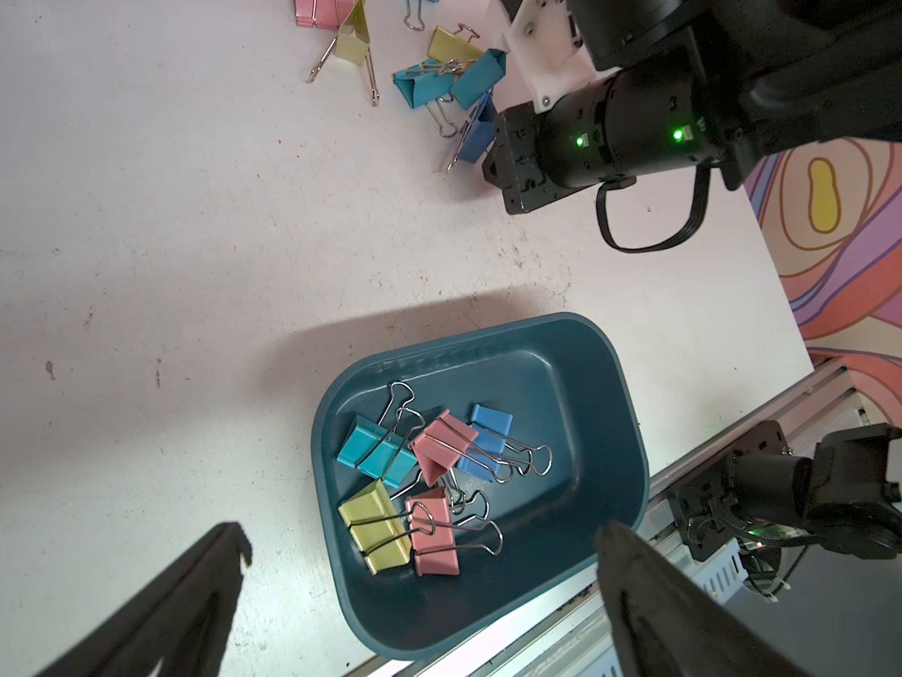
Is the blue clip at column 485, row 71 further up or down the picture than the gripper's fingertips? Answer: up
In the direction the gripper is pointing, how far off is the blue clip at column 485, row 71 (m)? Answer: approximately 0.339m
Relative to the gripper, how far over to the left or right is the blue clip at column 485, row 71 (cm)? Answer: right 6.1cm
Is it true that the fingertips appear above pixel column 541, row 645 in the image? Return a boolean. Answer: true
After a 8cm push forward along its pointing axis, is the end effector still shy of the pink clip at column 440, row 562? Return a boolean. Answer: true
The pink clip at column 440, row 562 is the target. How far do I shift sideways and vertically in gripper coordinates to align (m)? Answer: right 0.017m and down 0.177m
